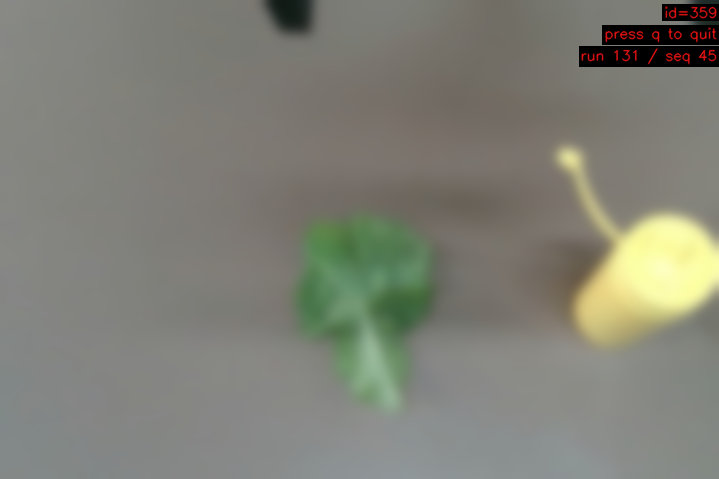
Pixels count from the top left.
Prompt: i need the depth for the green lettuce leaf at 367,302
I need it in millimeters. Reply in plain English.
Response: The green lettuce leaf at 367,302 appears at a camera distance of 532 mm.

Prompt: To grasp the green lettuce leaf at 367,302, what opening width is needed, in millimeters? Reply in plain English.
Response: A grasp on the green lettuce leaf at 367,302 requires a jaw opening of about 111 mm.

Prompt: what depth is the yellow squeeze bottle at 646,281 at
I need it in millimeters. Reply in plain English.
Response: The distance between the lens and the yellow squeeze bottle at 646,281 is 394 mm.

